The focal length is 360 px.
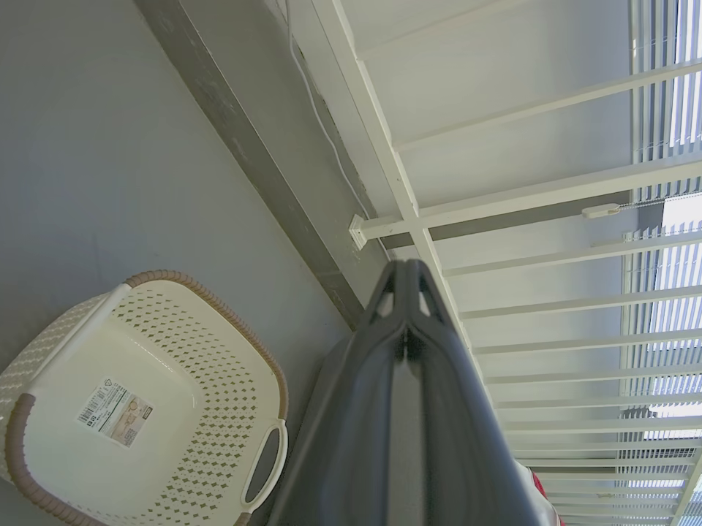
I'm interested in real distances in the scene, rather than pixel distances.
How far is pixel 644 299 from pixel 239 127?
43.76 inches

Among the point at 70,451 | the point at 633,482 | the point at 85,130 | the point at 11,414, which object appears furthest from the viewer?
the point at 633,482

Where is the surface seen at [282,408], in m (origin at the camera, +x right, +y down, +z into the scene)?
(-0.092, 0.201, 0.508)

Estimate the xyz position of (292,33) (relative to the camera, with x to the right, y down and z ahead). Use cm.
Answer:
(-14.0, -55.3, 85.0)

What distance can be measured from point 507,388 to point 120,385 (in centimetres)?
130.8

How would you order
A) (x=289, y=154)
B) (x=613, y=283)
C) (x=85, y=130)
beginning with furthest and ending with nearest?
(x=613, y=283) → (x=289, y=154) → (x=85, y=130)

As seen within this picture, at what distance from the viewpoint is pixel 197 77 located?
607 millimetres

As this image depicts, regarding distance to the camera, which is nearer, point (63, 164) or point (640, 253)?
point (63, 164)

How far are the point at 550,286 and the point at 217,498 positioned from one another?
3.284 feet

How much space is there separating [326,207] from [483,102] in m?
0.482

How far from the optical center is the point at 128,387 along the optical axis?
47.7 centimetres

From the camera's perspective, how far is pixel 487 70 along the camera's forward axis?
2.647ft

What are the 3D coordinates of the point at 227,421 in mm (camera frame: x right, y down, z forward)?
(-174, 225, 532)

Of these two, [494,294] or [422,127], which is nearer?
[422,127]

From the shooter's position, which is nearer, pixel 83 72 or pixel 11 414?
pixel 11 414

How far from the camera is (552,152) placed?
0.890 meters

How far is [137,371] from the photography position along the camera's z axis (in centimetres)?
48.9

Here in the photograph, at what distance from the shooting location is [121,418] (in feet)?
1.525

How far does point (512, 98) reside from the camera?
83.1 cm

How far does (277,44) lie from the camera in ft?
2.477

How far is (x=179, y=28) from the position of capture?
559 millimetres

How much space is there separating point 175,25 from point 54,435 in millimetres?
572

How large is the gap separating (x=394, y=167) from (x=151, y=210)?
1.530 ft
